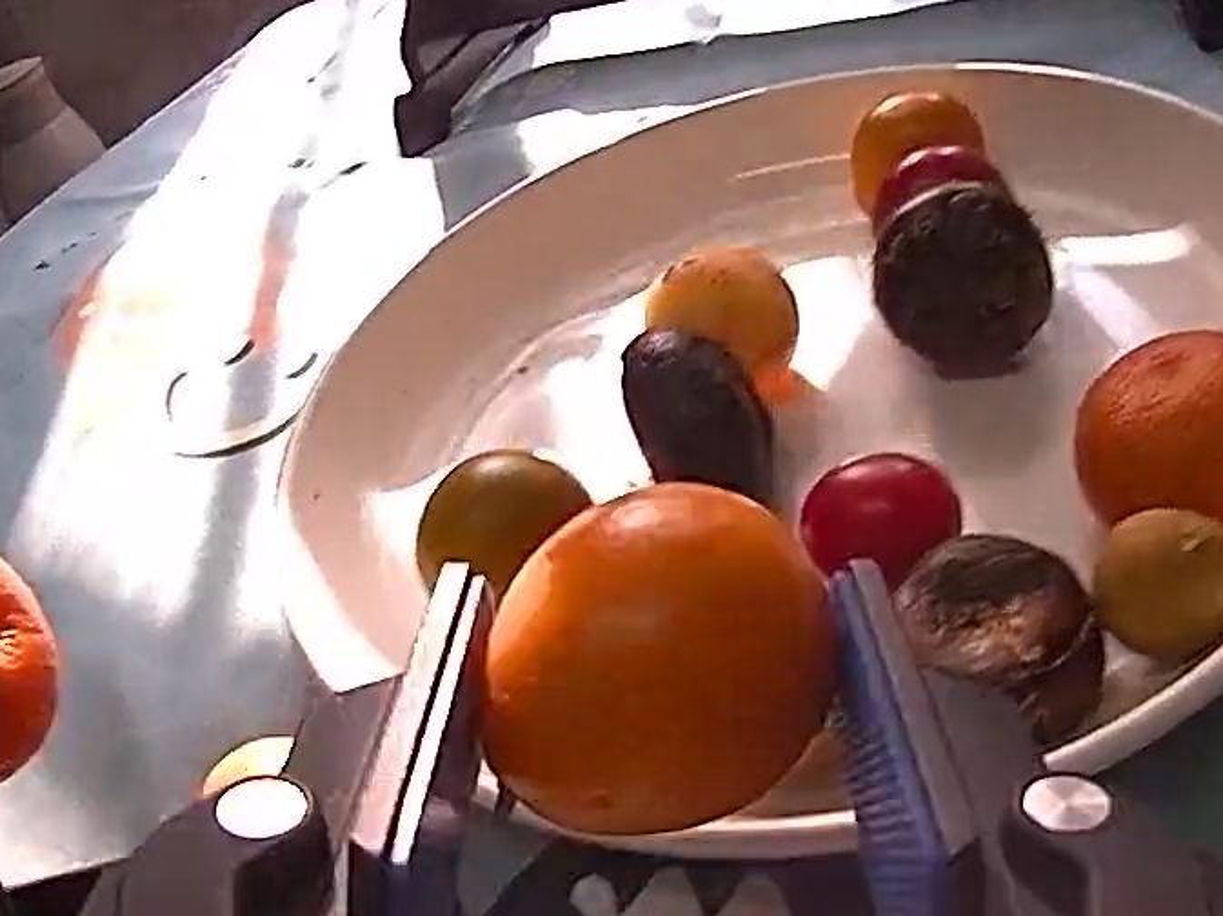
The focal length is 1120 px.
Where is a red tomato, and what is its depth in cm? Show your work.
Location: (920, 166)
Opposite edges: (879, 194), (985, 156)
Apparent span = √((985 − 879)² + (194 − 156)²) = 113 px
Physical span ≈ 2.9 cm
Distance from the camera = focal length × physical span ÷ apparent span = 1120 × 2.9 ÷ 113 = 28.7 cm
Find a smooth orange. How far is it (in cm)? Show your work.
Location: (658, 666)
Opposite edges: (487, 659), (831, 659)
Apparent span = 831 − 487 = 344 px
Physical span ≈ 3.4 cm
Distance from the camera = focal length × physical span ÷ apparent span = 1120 × 3.4 ÷ 344 = 11.1 cm
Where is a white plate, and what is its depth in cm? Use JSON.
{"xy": [1173, 222], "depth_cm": 27.8}
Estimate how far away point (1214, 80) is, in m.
0.363
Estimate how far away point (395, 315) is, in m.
0.313
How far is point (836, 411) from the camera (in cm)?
26.8
